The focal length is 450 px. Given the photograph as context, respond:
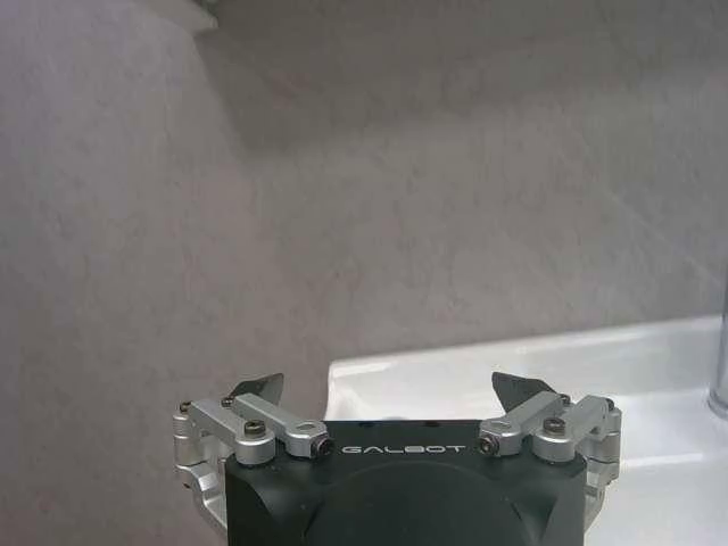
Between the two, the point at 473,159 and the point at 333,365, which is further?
the point at 333,365

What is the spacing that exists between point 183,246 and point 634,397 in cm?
50.1

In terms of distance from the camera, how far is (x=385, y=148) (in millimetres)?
448

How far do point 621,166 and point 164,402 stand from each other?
22.79 inches

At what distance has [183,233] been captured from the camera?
49.5 centimetres

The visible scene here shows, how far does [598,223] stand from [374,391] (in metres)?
0.28

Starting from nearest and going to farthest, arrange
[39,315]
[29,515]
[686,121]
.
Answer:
1. [686,121]
2. [39,315]
3. [29,515]

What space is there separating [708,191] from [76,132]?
2.130 ft

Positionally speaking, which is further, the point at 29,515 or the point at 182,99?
the point at 29,515

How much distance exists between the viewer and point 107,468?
1.944 feet

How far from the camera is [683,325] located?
445 mm

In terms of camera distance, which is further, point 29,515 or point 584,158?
point 29,515

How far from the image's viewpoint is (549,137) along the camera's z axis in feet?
1.40

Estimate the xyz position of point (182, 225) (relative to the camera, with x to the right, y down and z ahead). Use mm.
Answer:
(-207, -63, 493)

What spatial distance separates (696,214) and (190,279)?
52.9 centimetres

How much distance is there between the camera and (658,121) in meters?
0.41

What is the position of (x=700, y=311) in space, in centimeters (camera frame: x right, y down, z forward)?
(33.6, 2.9, 44.7)

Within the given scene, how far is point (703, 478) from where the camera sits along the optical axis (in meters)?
0.36

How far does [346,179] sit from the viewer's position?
1.508 ft

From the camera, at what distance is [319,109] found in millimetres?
446

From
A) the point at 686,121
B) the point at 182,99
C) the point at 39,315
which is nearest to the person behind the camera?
the point at 686,121

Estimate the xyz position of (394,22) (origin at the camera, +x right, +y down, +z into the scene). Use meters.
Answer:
(0.024, -0.247, 0.418)

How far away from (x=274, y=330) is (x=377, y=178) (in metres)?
0.21
